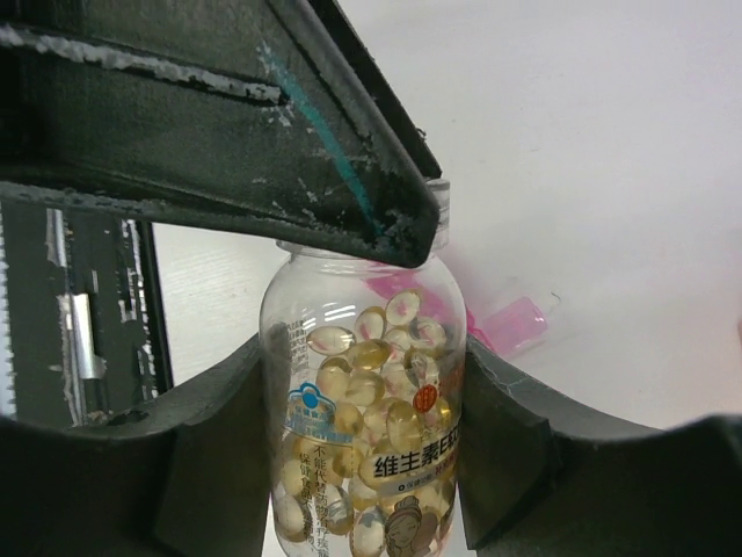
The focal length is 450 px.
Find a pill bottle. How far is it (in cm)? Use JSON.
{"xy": [364, 337], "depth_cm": 9.4}
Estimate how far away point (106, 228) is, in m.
0.379
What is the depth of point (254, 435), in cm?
10.3
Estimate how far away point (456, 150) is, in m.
0.375
